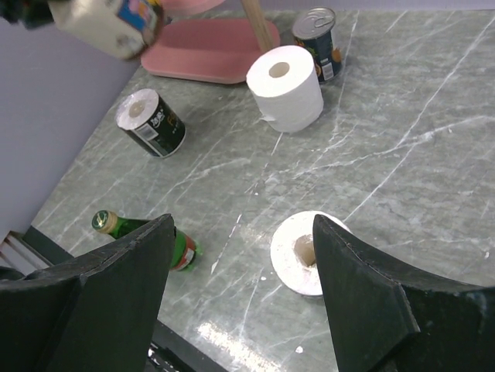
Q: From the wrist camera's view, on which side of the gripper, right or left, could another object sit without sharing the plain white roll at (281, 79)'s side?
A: Left.
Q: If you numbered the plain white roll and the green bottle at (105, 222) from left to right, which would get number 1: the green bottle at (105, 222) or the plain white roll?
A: The green bottle.
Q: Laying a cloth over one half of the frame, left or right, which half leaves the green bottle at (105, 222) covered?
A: Left.
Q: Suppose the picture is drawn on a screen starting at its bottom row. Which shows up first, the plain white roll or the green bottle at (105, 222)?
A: The green bottle.
